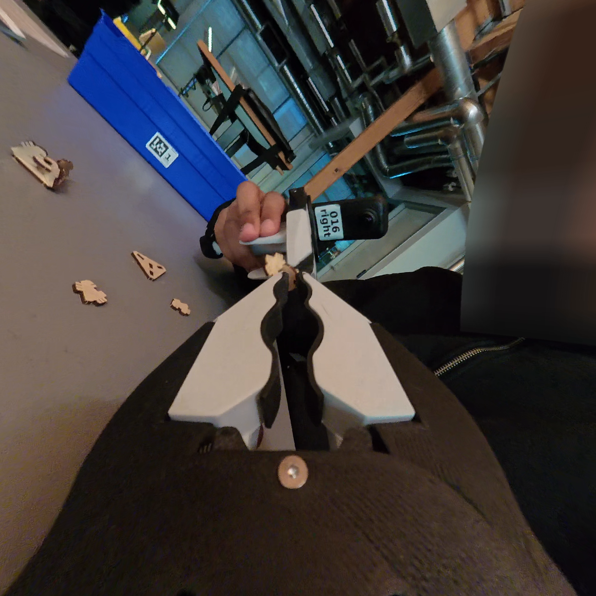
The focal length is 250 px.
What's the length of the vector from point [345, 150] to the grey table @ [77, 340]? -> 312.0 cm
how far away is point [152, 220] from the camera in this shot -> 28.1 cm
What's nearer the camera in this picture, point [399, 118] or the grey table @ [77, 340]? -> the grey table @ [77, 340]
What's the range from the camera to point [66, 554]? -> 4.2 cm
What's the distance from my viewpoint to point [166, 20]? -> 276.5 cm
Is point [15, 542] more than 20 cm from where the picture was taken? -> no
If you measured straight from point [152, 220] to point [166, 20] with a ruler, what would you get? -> 405.2 cm
